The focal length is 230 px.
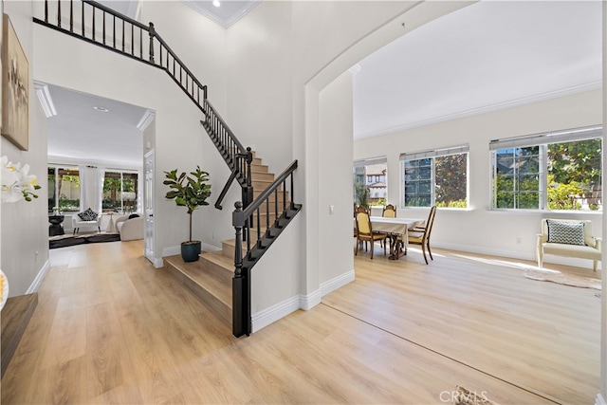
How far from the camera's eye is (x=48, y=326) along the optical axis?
220cm

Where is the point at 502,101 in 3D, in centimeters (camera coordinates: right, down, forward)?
(390, -199, 450)

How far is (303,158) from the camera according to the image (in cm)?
256

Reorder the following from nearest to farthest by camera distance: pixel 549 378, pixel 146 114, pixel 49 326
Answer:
pixel 549 378, pixel 49 326, pixel 146 114

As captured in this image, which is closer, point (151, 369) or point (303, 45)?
point (151, 369)

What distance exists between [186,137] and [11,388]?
3.86m

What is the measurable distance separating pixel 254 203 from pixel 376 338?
5.39 ft

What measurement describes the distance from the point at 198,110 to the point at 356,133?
425 centimetres

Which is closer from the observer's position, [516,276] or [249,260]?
[249,260]

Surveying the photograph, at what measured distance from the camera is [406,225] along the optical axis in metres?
4.30

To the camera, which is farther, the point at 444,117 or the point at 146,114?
the point at 444,117

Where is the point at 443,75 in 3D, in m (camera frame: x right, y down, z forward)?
(2.20, -2.00, 3.61)

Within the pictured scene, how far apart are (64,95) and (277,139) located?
3299mm

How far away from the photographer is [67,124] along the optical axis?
5.18 meters

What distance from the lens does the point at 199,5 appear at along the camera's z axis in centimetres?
444

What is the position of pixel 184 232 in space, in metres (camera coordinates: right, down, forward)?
(-2.31, 0.59, 4.45)

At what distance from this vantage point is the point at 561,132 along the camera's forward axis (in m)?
4.13

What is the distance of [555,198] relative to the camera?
4.28 meters

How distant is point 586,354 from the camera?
5.92 ft

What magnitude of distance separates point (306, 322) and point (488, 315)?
1.92 metres

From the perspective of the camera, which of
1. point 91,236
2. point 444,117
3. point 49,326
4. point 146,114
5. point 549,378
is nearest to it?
point 549,378

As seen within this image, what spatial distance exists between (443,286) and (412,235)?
1.96 metres

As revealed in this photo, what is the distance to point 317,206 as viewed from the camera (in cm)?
267
